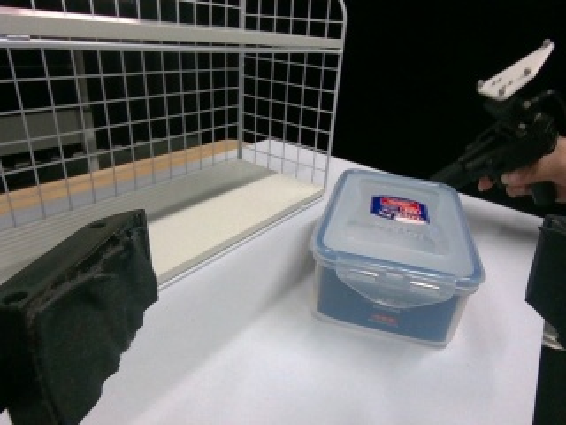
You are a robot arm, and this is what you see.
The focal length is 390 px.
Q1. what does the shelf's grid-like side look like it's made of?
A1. metal wire

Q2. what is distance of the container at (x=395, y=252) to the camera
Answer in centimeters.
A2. approximately 28.2cm

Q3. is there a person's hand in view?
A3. yes, at the right edge

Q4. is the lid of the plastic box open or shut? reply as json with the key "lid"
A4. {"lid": "shut"}

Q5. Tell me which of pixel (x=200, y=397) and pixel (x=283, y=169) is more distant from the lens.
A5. pixel (x=283, y=169)

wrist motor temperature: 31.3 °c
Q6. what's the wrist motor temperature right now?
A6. the wrist motor is at 31.3 °c.

